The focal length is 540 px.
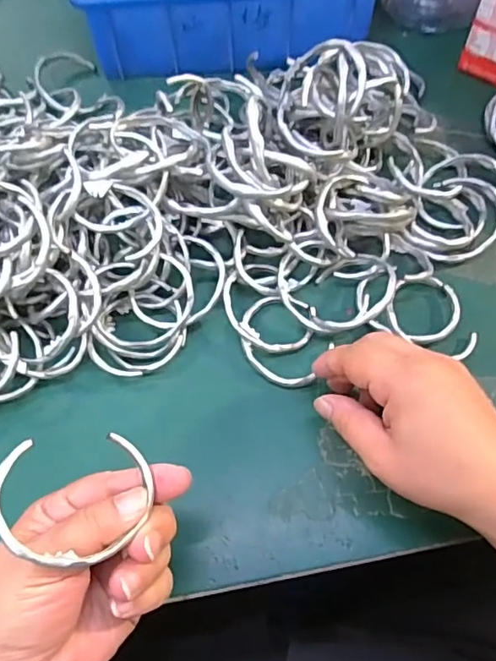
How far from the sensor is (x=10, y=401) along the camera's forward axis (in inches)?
13.47

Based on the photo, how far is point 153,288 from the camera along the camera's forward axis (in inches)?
14.70

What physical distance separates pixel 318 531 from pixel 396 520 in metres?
0.046

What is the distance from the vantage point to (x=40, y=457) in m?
0.326

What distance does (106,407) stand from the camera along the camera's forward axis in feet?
1.120

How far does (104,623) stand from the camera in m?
0.230

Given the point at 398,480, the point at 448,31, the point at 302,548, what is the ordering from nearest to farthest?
the point at 398,480, the point at 302,548, the point at 448,31

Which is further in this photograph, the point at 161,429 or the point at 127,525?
the point at 161,429

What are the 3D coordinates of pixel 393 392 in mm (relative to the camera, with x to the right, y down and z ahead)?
(71, 32, 266)

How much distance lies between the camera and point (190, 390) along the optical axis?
13.75 inches

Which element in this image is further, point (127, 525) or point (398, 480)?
point (398, 480)

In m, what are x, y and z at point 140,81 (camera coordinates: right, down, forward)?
(-0.093, -0.208, 0.487)

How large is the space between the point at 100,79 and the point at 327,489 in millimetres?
393

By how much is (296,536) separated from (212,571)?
0.052 meters

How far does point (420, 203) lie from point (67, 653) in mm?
362

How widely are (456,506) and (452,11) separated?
17.02 inches

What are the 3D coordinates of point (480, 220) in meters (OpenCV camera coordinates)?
(0.164, -0.075, 0.403)

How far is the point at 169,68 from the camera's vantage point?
0.474m

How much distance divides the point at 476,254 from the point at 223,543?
259 mm

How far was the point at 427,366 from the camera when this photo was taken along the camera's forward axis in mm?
272

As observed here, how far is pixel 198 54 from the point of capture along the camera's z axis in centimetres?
46.7

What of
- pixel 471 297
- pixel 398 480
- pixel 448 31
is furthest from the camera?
pixel 448 31

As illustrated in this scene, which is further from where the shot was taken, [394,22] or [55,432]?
[394,22]
